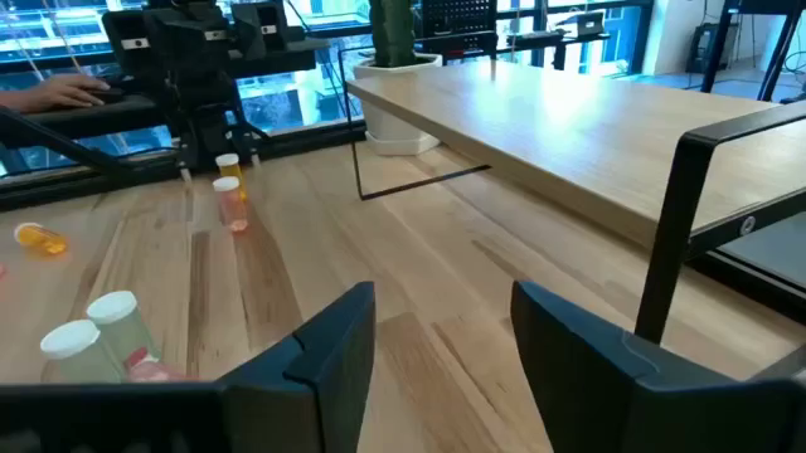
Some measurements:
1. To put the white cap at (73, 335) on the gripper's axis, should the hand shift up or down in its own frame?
Down
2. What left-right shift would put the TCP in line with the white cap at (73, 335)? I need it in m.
Left by 0.213 m
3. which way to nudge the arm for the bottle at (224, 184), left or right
Left
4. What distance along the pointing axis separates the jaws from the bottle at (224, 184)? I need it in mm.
337 mm
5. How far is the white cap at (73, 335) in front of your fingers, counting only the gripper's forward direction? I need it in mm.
107 mm
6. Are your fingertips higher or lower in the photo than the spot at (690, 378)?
Higher
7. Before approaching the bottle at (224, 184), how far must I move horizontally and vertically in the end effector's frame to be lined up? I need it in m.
Left by 0.215 m, then down by 0.057 m
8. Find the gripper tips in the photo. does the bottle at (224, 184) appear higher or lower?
Higher
